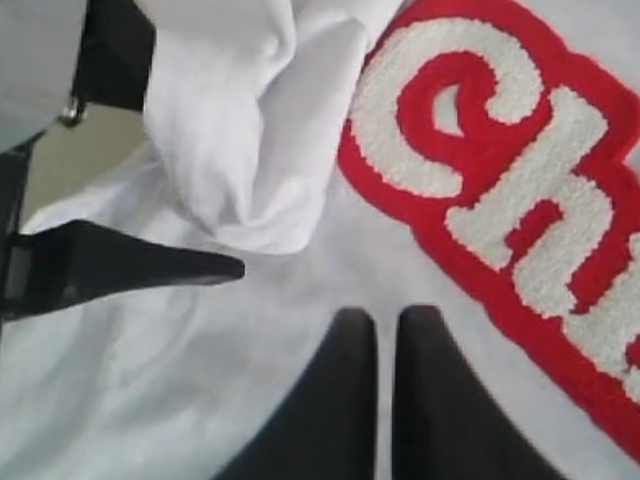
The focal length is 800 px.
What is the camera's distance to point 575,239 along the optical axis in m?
0.26

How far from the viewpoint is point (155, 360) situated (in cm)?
31.6

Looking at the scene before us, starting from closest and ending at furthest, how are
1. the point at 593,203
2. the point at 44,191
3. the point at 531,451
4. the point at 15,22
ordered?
the point at 531,451
the point at 15,22
the point at 593,203
the point at 44,191

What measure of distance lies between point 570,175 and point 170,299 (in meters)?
0.15

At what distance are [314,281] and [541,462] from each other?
0.705 feet

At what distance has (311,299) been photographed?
29.3cm

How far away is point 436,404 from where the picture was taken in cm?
9.0

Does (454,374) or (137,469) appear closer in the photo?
(454,374)

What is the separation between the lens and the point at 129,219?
0.32 m

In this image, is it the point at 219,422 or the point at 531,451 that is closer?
the point at 531,451

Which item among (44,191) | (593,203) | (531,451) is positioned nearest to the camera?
(531,451)

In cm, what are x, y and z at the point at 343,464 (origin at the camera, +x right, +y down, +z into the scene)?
(0.2, 2.1, 7.9)

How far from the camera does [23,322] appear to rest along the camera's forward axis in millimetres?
342

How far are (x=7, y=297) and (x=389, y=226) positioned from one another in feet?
0.41

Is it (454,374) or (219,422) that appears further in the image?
(219,422)

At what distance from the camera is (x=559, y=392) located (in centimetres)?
25.7

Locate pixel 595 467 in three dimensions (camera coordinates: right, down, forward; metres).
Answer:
(0.084, 0.069, 0.251)

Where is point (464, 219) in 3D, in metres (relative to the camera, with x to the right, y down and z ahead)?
(0.050, -0.007, 0.275)

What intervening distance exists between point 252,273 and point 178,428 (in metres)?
0.06

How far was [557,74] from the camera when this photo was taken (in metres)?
0.27

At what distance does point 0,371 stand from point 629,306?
0.24 meters

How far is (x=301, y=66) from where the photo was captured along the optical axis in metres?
0.30

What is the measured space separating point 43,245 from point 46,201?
0.14 metres
